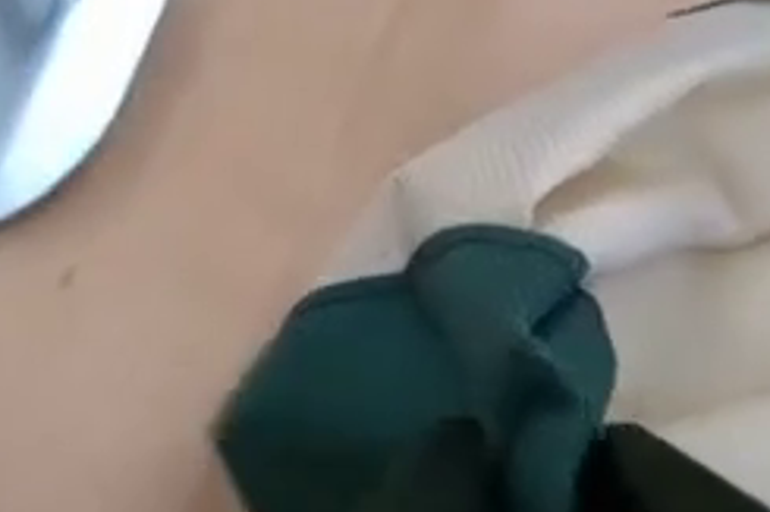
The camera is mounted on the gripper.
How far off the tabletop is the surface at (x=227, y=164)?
around 0.0 centimetres
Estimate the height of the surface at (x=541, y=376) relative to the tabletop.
around 8.5 centimetres
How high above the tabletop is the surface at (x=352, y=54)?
around 0.0 centimetres
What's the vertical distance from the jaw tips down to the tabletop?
around 7.7 centimetres
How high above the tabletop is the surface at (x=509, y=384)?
around 8.2 centimetres
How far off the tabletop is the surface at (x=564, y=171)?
around 5.9 centimetres
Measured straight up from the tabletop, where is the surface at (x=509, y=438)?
around 8.3 centimetres
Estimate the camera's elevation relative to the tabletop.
around 17.2 centimetres
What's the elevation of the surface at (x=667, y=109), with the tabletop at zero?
around 6.2 centimetres
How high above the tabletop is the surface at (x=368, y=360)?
around 6.4 centimetres
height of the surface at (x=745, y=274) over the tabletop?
around 5.7 centimetres
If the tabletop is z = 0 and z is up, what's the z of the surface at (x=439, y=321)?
around 7.2 centimetres
